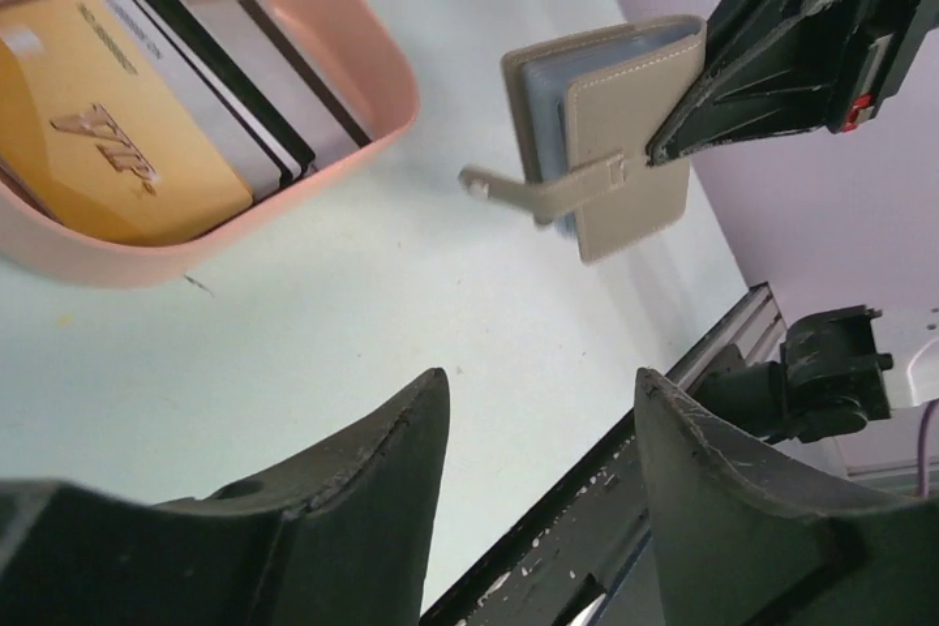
the peach tray at pixel (338, 29) distance (gripper tips):
10 in
the card holder at pixel (599, 81) horizontal side vs hand:
right
fingers to the card holder at pixel (599, 81) forward along the gripper's axis:
5 in
